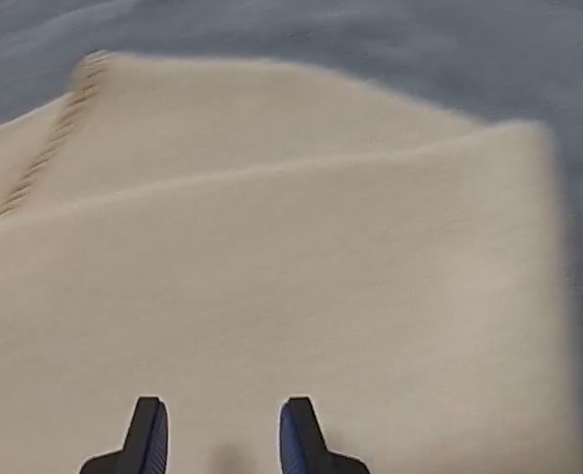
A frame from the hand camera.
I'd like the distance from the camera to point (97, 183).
257 mm
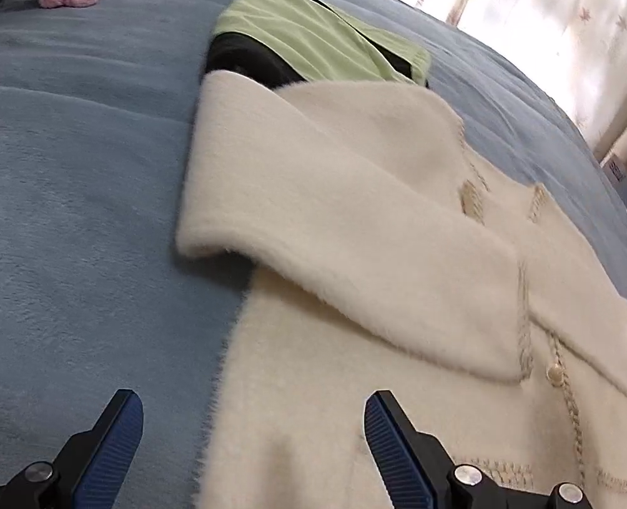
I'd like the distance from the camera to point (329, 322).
220 mm
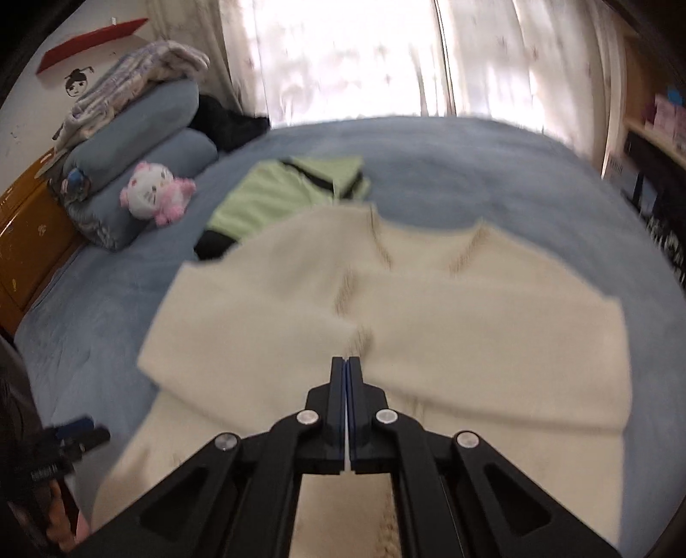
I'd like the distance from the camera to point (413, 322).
269 mm
